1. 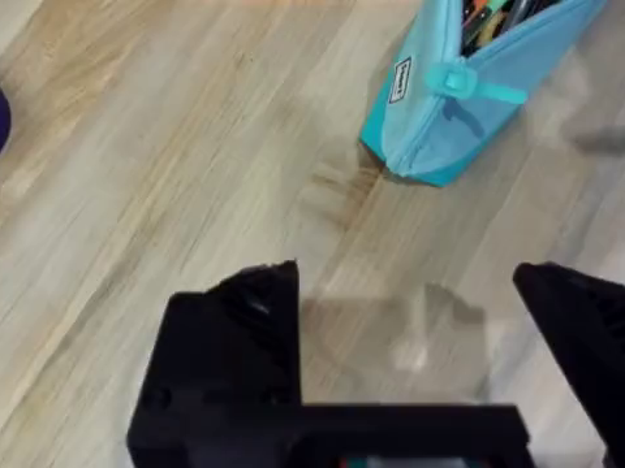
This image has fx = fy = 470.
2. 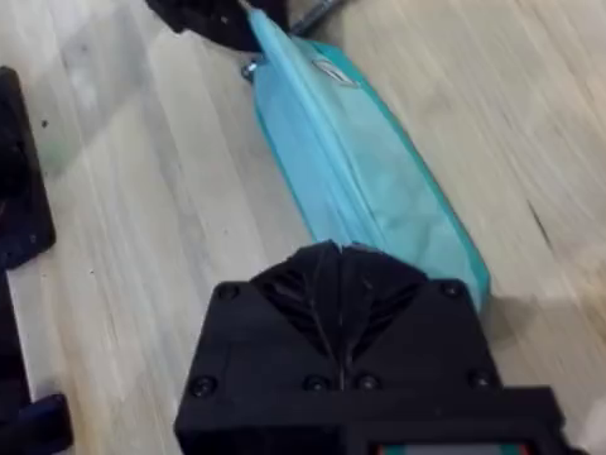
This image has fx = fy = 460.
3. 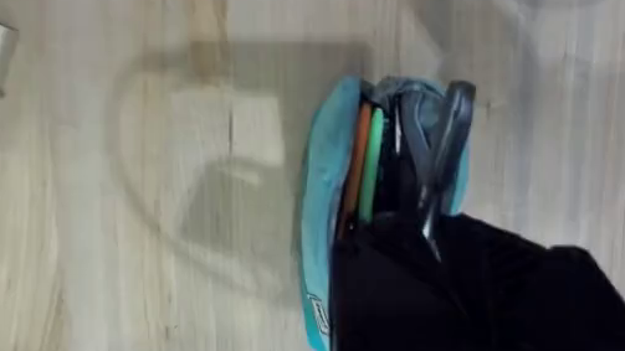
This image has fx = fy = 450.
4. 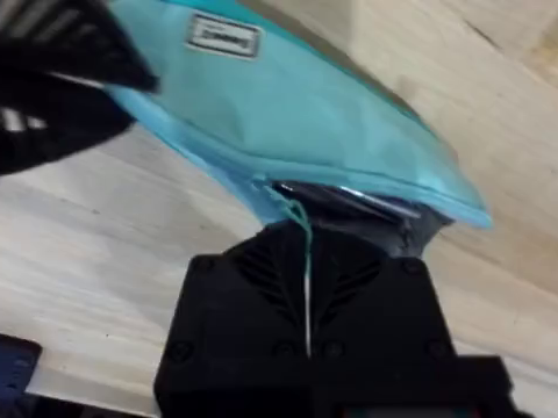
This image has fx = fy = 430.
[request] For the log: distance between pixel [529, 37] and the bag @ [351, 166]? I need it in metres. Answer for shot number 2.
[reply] 0.161 metres
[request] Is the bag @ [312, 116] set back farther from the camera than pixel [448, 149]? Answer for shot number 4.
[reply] no
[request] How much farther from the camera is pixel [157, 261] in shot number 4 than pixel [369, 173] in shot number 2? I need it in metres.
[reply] 0.094 metres
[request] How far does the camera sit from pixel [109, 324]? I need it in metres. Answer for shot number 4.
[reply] 0.363 metres
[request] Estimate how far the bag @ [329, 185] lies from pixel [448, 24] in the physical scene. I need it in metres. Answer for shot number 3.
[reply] 0.170 metres
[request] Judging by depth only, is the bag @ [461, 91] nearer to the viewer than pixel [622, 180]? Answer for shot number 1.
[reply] yes
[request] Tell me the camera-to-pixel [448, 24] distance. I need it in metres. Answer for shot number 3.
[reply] 0.361 metres
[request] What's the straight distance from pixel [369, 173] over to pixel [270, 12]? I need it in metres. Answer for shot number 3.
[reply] 0.147 metres
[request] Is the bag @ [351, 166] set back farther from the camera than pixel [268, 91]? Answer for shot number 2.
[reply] no
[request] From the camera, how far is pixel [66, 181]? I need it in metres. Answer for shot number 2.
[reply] 0.447 metres
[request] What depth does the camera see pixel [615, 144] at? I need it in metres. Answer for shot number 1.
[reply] 0.376 metres
